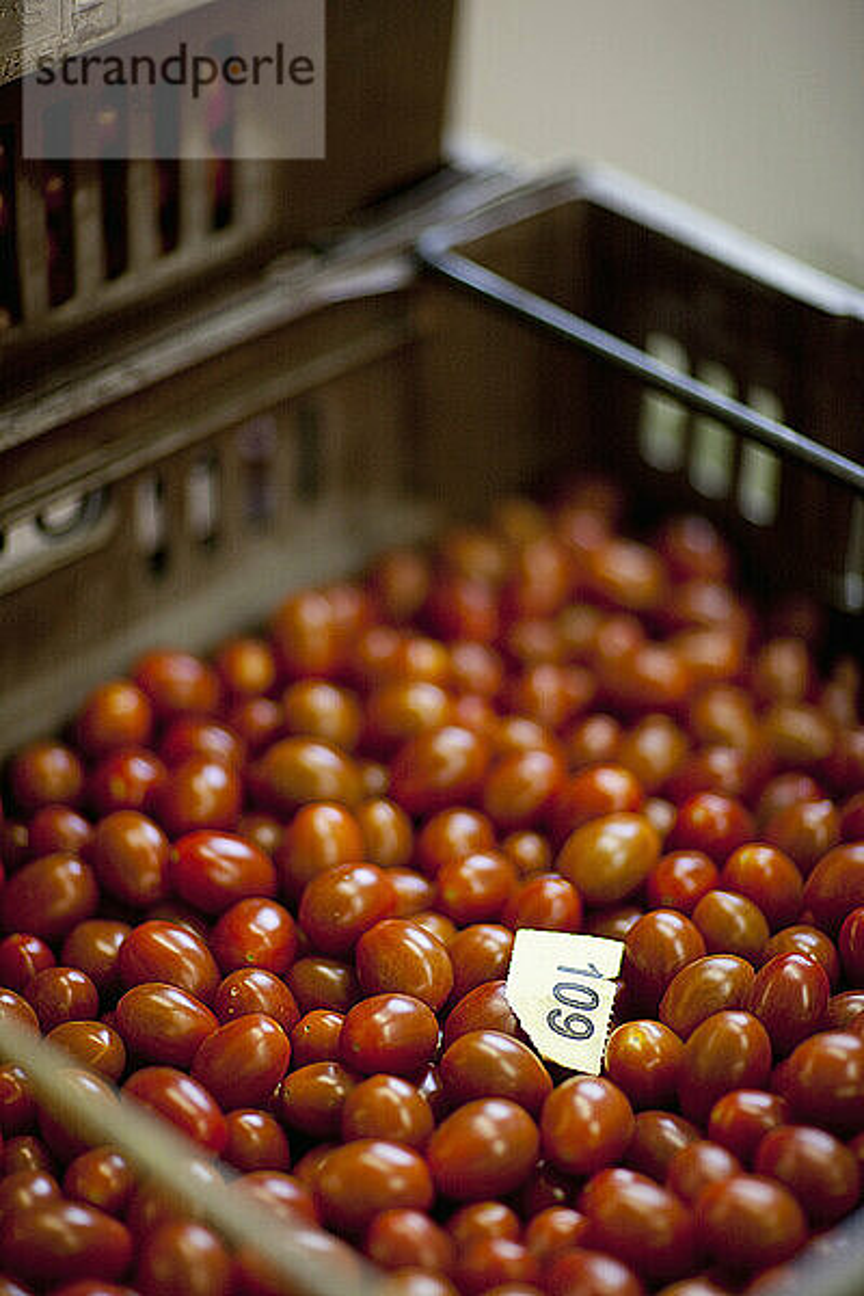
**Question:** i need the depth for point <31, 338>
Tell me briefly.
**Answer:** I'd say 75.0 cm.

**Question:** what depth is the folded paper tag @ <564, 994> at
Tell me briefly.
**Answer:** It's 67.3 cm away.

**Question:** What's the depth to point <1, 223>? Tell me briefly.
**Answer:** Estimated at 73.1 cm.

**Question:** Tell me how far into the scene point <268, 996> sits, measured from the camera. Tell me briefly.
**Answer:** About 68.0 cm from the camera.

